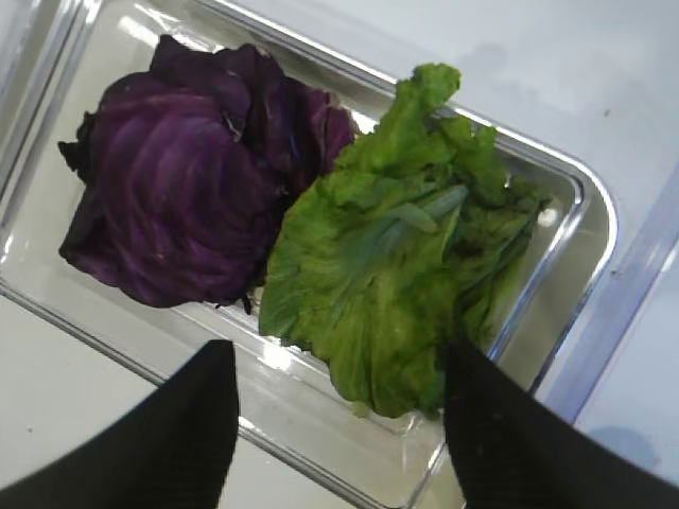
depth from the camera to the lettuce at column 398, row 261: 0.19 metres
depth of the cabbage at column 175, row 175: 0.19 metres
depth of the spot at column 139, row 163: 0.20 metres
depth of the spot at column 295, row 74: 0.22 metres
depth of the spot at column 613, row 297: 0.21 metres
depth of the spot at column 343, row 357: 0.21 metres
